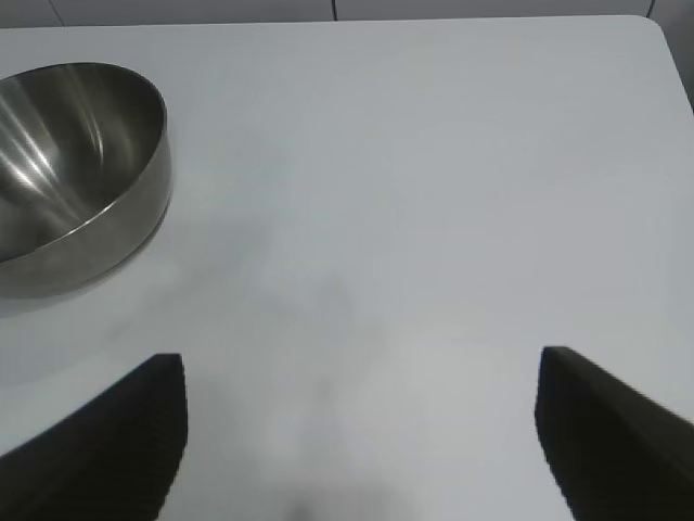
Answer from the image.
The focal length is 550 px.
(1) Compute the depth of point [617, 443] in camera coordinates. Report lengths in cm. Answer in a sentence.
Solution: The camera is separated from point [617, 443] by 9.0 cm.
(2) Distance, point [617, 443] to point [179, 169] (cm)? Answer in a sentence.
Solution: Between point [617, 443] and point [179, 169], the distance is 43.0 cm.
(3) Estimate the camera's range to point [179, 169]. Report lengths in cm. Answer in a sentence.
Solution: The camera sees point [179, 169] at a depth of 46.6 cm.
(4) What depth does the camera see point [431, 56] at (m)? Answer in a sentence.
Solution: The z-distance from the camera to point [431, 56] is 0.575 m.
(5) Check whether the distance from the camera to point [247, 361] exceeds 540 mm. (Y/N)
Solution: N.
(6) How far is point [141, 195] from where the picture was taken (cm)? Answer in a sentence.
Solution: Point [141, 195] appears at a camera distance of 36.4 cm.
